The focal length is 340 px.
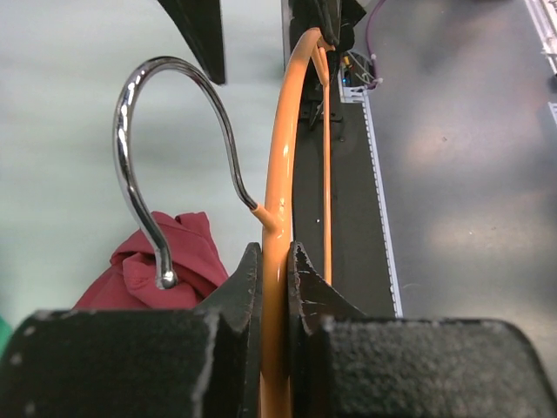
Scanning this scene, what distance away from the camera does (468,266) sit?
44.8 centimetres

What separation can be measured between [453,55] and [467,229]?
334mm

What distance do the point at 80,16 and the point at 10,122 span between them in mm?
202

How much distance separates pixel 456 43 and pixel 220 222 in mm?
543

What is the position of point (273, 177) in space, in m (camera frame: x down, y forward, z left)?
(-0.015, 0.146, 0.003)

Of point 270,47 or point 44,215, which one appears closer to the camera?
point 44,215

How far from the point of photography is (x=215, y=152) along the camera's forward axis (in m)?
0.460

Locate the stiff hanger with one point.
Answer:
[277,157]

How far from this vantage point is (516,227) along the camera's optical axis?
482 mm

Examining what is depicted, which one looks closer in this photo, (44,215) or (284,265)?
(284,265)

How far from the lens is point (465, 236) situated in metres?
0.464

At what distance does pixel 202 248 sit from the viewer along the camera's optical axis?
369mm

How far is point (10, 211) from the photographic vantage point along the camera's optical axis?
391mm

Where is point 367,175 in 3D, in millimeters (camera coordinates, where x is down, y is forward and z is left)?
(-51, 477, -121)

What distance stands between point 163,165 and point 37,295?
20.2cm

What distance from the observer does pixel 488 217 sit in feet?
1.580

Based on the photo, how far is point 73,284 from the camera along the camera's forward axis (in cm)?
37.2

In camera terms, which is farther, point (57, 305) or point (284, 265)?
point (57, 305)
